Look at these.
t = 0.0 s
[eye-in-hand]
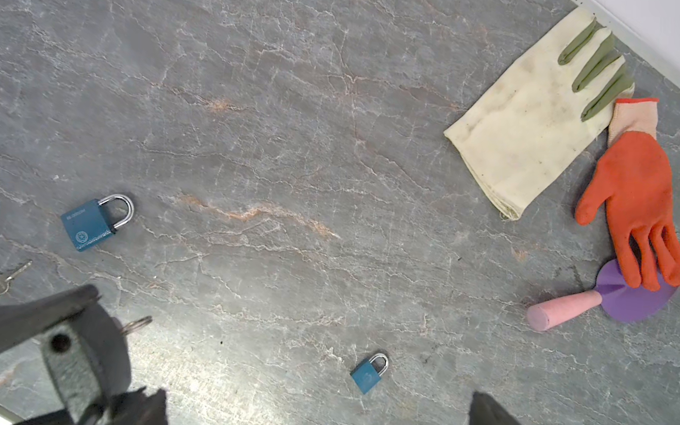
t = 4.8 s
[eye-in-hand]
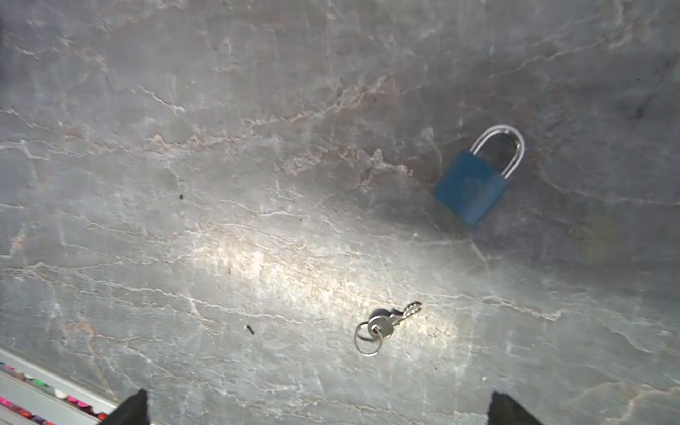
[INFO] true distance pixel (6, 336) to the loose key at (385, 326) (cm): 27.9
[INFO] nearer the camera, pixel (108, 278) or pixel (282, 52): pixel (282, 52)
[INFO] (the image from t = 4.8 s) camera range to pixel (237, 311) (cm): 20.2
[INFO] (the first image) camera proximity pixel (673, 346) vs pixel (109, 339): pixel (109, 339)
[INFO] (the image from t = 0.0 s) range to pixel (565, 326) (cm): 43.3
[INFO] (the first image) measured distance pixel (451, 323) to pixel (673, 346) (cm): 30.0
